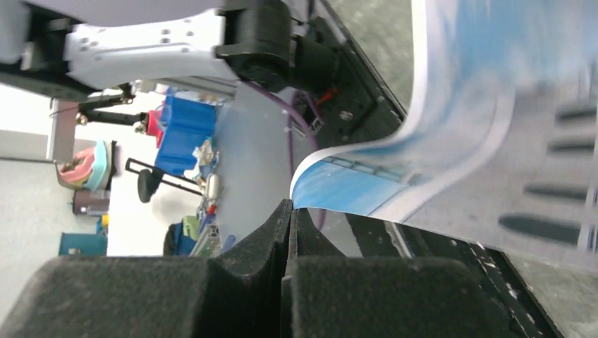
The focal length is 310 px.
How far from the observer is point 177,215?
2350 mm

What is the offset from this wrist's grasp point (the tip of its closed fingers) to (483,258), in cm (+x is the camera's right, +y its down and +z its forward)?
(14.2, 5.1, 8.2)

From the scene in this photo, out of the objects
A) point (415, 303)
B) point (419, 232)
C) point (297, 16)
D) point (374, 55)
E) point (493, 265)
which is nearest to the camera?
point (415, 303)

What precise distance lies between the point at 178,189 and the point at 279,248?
254.7 cm

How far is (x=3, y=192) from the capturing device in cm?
225.0

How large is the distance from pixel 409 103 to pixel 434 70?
0.132 feet

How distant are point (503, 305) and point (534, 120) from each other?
0.437 feet

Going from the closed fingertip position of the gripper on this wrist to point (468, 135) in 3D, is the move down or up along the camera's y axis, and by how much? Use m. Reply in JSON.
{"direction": "up", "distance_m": 0.045}

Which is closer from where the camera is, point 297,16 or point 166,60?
point 166,60

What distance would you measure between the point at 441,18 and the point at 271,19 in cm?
16.4

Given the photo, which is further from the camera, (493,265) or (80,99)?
(80,99)

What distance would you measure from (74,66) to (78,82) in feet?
0.09

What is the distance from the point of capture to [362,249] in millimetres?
327

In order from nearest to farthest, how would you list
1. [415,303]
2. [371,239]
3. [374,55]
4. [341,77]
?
[415,303]
[371,239]
[374,55]
[341,77]

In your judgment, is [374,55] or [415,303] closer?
[415,303]

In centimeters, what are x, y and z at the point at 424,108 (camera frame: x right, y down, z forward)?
(11.1, -5.5, 28.2)

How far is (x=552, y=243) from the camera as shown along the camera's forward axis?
0.20 m

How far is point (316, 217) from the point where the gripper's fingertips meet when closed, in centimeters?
25.4

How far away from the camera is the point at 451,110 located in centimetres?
26.2

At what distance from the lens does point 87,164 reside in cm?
238.5

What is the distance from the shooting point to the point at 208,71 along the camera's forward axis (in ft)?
1.12

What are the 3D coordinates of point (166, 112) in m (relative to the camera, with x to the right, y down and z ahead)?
(-0.354, -0.141, 0.778)

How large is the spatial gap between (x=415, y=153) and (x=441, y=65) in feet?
0.27

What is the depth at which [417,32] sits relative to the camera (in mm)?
302

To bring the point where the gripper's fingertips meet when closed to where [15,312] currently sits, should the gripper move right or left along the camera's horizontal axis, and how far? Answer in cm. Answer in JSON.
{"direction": "left", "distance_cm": 2.3}

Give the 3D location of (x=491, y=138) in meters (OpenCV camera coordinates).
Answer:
(0.143, -0.022, 0.232)

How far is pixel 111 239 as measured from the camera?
2147mm
